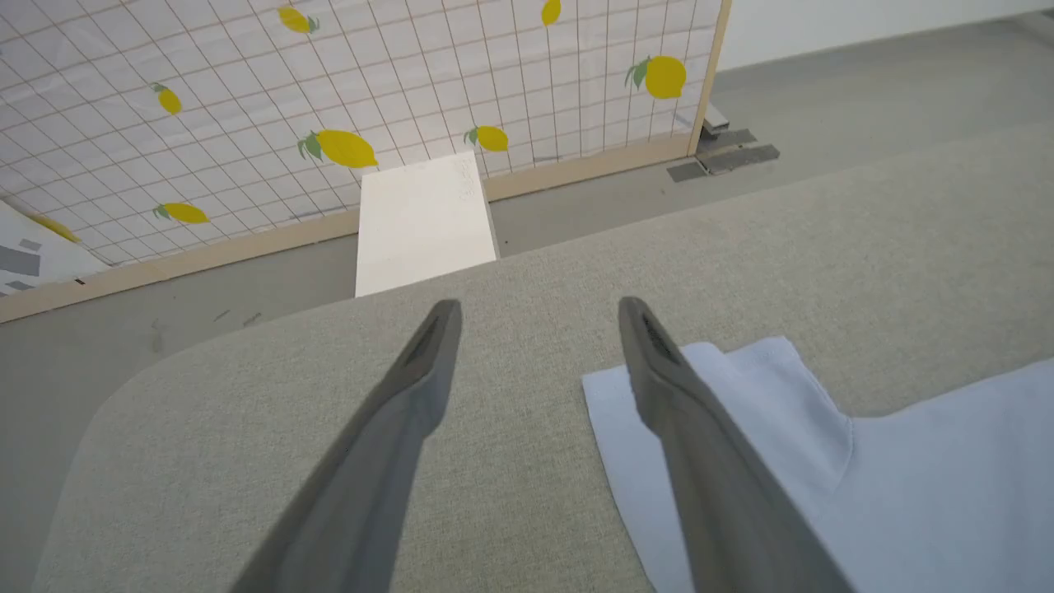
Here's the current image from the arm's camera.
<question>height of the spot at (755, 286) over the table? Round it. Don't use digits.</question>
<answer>zero centimetres</answer>
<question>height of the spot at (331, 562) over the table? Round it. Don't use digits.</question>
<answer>nineteen centimetres</answer>
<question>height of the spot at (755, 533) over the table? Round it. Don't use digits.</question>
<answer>eighteen centimetres</answer>
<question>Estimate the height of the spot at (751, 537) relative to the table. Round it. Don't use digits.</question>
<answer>eighteen centimetres</answer>
